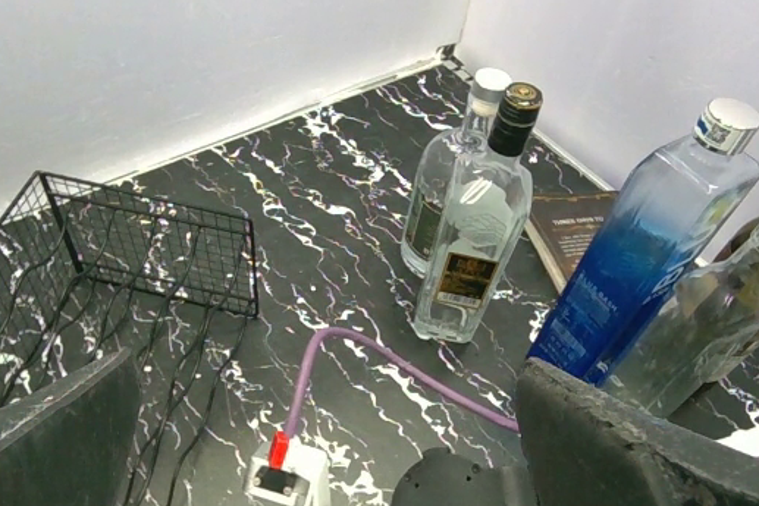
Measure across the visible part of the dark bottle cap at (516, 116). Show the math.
True size ~ 5.2 cm
Edges: (502, 153), (529, 85)
Apparent size = sqrt((529 - 502)**2 + (153 - 85)**2) = 73 px
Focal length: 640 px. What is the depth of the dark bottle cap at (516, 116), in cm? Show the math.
Depth = focal length * true size / apparent size = 640 * 5.2 / 73 = 45.6 cm
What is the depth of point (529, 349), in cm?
64.3
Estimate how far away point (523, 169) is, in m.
0.503
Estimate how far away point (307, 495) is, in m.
0.378
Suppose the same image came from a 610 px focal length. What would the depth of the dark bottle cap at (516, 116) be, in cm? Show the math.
Depth = focal length * true size / apparent size = 610 * 5.2 / 73 = 43.5 cm
